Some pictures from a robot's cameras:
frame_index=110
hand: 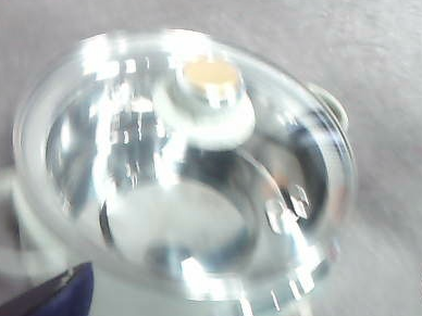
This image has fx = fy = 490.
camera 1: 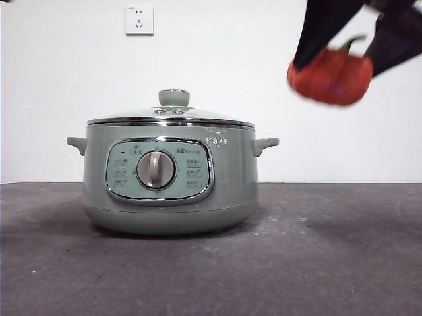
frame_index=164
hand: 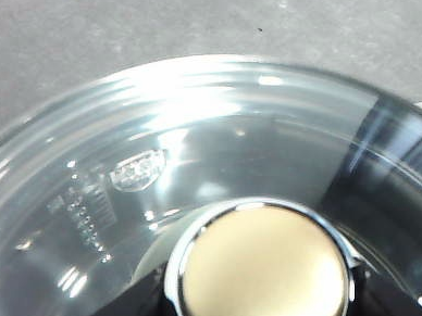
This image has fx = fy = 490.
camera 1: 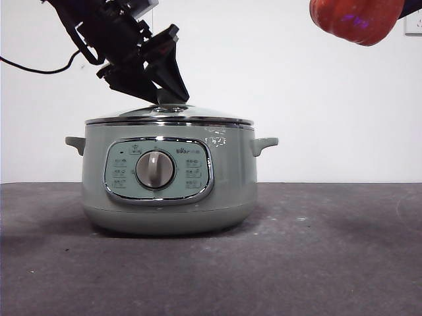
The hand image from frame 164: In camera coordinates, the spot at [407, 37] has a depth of 441mm.
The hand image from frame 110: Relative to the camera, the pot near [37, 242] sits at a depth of 307mm.
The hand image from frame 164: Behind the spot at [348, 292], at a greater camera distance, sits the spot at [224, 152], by 97mm.
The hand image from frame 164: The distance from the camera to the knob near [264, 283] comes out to 108mm.
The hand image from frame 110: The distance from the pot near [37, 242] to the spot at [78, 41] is 386mm.
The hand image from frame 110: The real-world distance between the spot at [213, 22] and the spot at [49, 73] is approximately 400mm.
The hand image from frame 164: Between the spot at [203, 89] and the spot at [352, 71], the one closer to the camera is the spot at [203, 89].
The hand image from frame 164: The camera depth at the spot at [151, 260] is 148mm.
